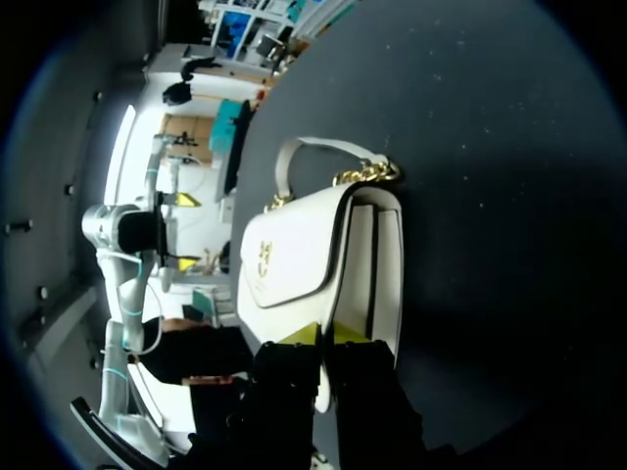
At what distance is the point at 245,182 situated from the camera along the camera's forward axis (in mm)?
537

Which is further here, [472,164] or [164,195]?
[164,195]

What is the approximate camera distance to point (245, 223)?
488 millimetres

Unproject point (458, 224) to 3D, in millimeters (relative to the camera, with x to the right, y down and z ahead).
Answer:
(69, -10, 90)

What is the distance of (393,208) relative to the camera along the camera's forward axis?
0.120 meters

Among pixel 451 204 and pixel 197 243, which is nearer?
pixel 451 204

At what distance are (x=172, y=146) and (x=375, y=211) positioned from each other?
5.291 ft

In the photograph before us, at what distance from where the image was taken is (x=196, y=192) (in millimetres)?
2466

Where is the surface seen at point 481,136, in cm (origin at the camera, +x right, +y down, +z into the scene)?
(8.2, -5.6, 7.5)

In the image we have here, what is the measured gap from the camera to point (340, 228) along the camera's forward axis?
108 mm

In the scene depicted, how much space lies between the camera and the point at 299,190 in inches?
9.59

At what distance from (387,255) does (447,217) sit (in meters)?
0.042

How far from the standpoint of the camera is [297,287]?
12.5cm

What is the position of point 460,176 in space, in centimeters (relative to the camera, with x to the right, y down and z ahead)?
(7.2, -3.5, 8.8)

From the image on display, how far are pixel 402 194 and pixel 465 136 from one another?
0.182 ft

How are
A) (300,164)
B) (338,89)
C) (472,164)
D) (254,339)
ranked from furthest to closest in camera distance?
1. (254,339)
2. (300,164)
3. (338,89)
4. (472,164)

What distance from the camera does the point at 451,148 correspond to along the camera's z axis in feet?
0.301

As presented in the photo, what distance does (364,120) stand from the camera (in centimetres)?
15.1

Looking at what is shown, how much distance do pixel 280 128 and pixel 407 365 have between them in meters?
0.388

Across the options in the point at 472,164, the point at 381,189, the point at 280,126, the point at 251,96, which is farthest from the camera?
the point at 251,96

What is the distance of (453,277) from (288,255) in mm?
103

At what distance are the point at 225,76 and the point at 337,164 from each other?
133.22 inches

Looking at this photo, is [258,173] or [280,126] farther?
[258,173]
